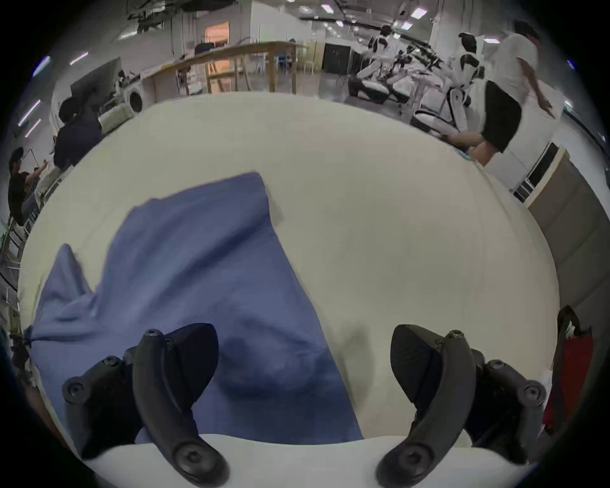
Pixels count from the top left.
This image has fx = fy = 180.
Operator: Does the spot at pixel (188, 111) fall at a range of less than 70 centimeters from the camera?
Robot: Yes.
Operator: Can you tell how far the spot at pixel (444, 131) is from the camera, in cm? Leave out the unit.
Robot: 118.9
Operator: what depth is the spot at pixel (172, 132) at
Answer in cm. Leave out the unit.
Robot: 29.1
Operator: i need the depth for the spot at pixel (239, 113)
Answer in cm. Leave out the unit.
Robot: 34.3
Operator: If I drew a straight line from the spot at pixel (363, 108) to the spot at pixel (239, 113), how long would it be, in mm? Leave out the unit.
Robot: 2537
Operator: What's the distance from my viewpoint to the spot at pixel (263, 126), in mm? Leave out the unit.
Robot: 290
